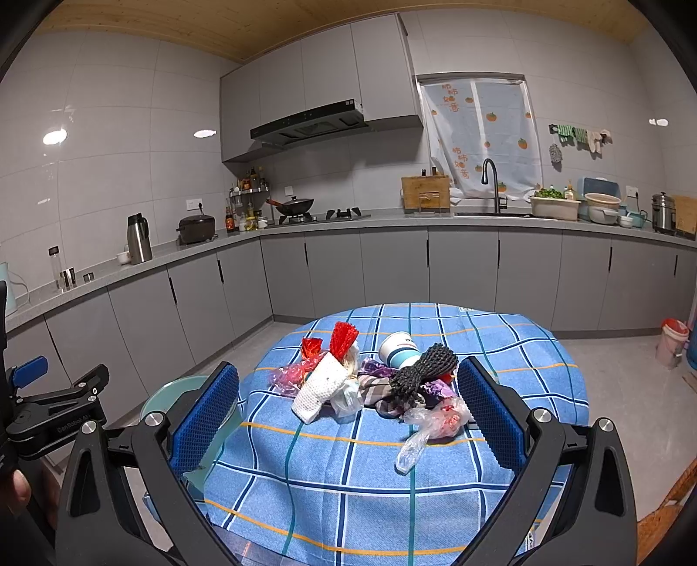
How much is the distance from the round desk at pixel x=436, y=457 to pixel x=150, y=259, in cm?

About 151.1 centimetres

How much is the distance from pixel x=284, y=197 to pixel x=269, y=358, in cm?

About 215.8 centimetres

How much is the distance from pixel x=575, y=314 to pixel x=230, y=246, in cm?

About 234.6 centimetres

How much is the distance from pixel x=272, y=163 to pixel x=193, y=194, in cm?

About 83.4 centimetres

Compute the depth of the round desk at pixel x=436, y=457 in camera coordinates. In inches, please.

About 10.4 inches

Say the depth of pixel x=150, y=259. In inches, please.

About 46.0 inches

